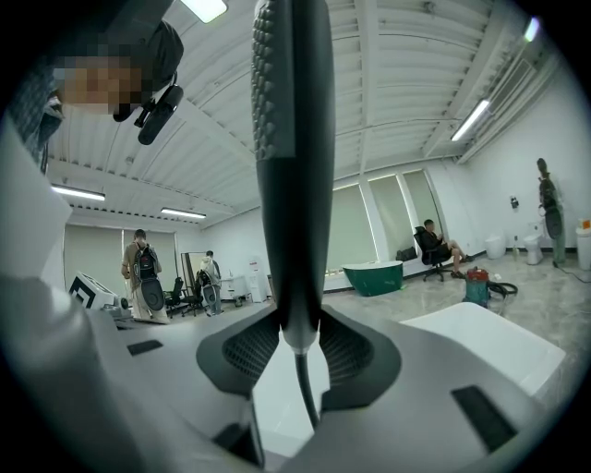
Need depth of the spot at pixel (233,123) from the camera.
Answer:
About 5.1 ft.
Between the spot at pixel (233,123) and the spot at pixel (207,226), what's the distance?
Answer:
About 15.3 ft.
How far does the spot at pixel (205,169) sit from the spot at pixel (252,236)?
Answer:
About 8.0 ft.
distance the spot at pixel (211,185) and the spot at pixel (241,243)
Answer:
About 7.0 ft.
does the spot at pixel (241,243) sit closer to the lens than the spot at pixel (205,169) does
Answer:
No.
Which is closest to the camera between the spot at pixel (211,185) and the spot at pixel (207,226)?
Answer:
The spot at pixel (211,185).
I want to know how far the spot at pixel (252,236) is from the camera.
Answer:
About 14.1 ft.
